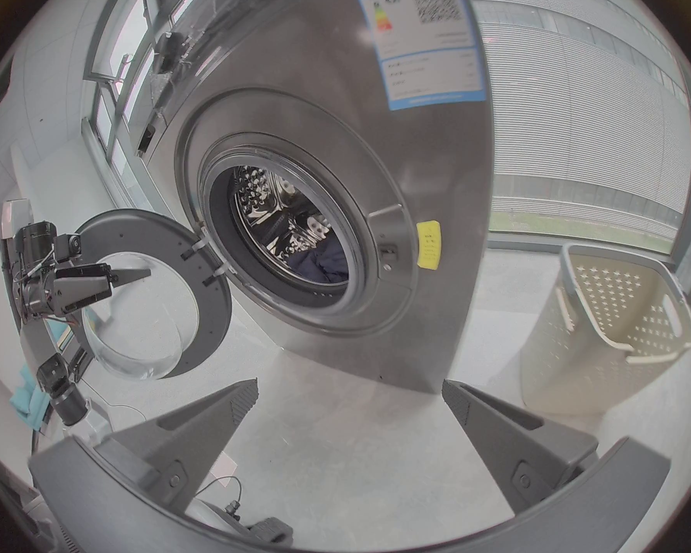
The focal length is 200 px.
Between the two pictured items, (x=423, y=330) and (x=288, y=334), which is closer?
(x=423, y=330)

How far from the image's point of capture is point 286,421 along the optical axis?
0.513m

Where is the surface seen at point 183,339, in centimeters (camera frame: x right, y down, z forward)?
(-38.4, 14.9, 38.2)

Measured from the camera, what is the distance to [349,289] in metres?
0.291

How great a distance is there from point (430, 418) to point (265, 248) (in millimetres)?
604

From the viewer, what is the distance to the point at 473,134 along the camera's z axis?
10.4 cm

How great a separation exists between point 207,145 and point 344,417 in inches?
26.19

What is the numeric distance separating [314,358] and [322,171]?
59.9cm

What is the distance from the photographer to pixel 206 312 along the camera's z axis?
1.350ft

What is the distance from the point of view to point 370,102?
117 mm

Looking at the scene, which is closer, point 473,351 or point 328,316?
point 328,316

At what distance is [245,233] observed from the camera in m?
0.417

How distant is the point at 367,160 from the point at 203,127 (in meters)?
0.221

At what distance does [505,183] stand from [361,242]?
819mm

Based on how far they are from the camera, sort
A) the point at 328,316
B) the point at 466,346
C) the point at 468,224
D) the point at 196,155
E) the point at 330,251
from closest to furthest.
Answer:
1. the point at 468,224
2. the point at 196,155
3. the point at 328,316
4. the point at 330,251
5. the point at 466,346

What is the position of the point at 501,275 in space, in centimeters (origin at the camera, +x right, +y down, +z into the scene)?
(63.5, -0.7, 69.2)

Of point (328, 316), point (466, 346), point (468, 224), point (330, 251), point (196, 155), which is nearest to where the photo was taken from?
point (468, 224)

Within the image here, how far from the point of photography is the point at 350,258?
245 millimetres

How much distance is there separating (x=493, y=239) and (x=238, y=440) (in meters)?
1.296

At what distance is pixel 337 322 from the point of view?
1.272 feet

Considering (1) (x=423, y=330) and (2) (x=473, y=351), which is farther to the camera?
(2) (x=473, y=351)

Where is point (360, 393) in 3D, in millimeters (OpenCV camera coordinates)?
(45, 344, 534)

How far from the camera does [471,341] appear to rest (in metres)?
0.546
